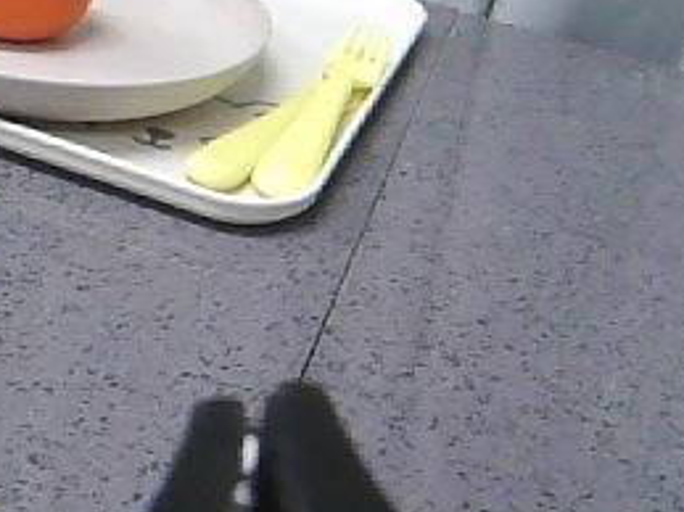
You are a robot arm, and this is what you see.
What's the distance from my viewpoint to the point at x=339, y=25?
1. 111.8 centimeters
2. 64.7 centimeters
2
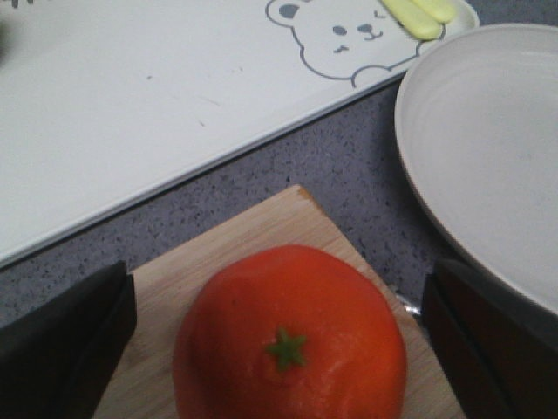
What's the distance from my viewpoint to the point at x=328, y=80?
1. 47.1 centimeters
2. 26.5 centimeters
2
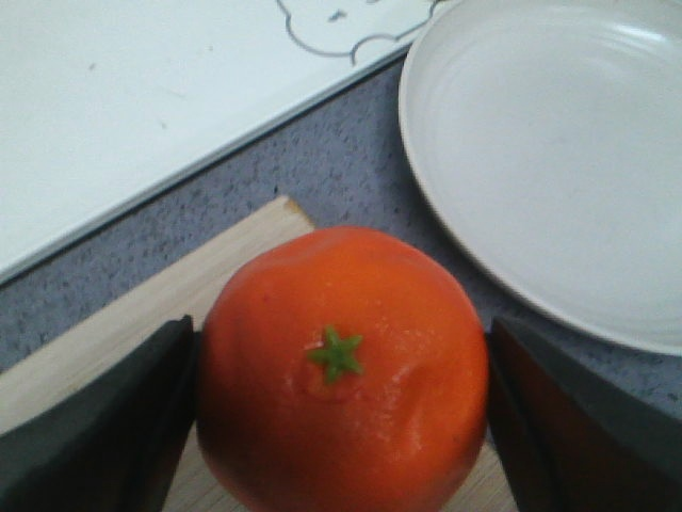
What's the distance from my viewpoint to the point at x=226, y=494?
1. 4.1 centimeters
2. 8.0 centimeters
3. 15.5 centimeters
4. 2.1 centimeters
3
